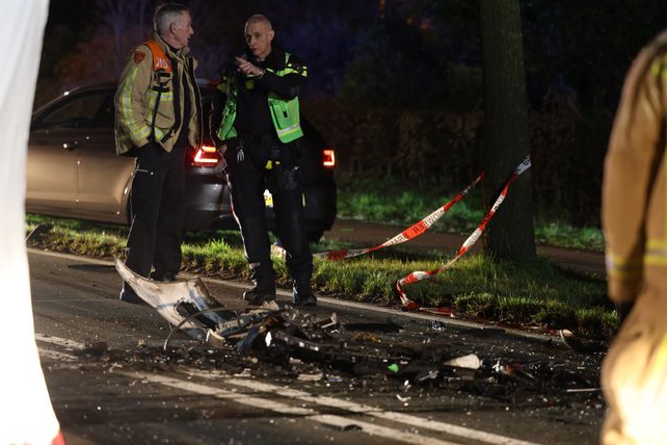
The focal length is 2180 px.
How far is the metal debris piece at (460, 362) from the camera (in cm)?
1130.6
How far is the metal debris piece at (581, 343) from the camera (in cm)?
1275.7
